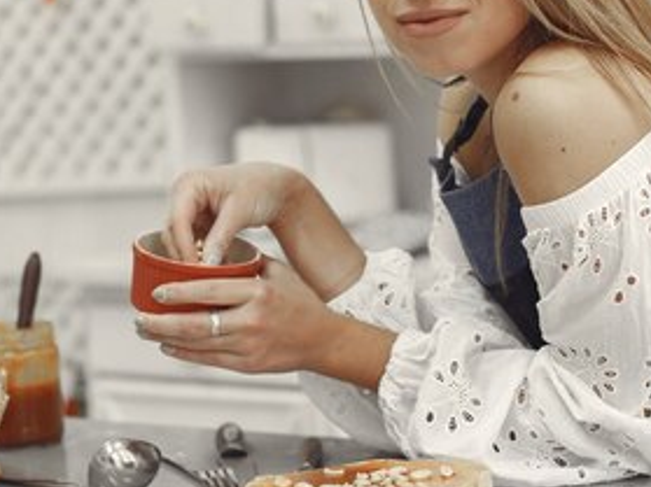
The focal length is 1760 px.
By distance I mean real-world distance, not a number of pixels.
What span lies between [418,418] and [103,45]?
264 centimetres

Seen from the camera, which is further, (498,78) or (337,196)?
(337,196)

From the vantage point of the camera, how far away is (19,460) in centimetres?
187

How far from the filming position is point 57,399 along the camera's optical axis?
6.38 feet

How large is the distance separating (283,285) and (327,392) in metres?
0.16

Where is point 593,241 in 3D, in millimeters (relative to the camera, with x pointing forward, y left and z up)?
(1590, -244, 2)

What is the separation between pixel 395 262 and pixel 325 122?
1.83 meters

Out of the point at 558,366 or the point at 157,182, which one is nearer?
the point at 558,366

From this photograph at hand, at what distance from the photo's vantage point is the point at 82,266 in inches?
138

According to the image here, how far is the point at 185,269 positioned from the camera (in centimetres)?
168

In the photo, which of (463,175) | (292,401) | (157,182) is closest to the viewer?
(463,175)

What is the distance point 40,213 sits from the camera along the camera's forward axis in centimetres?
436

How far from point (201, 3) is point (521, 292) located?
1.83m

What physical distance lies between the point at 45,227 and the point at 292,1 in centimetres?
114

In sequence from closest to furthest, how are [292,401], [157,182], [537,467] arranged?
1. [537,467]
2. [292,401]
3. [157,182]

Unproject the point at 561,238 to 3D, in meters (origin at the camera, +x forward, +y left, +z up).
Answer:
(1.62, -0.22, 0.00)

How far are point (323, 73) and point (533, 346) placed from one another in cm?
210

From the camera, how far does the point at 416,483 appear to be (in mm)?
1441

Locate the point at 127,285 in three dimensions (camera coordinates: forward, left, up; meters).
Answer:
(3.49, 0.39, -0.08)

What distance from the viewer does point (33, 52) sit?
13.9 ft

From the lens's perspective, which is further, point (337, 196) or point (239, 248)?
point (337, 196)

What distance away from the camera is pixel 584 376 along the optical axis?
165 cm

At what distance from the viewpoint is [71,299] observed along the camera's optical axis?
14.1ft
